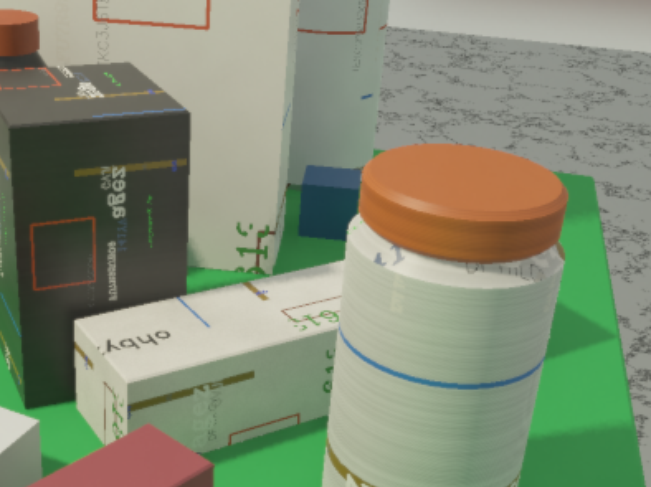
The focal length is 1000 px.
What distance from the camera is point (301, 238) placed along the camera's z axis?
53.2 centimetres

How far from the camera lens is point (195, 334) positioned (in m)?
0.352

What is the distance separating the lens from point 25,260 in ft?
1.124

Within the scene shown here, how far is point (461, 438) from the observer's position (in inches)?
11.22

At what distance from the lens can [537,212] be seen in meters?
0.266

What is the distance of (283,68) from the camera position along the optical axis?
0.446 meters

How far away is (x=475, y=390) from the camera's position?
0.279 meters

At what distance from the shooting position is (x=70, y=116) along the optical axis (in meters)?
0.335
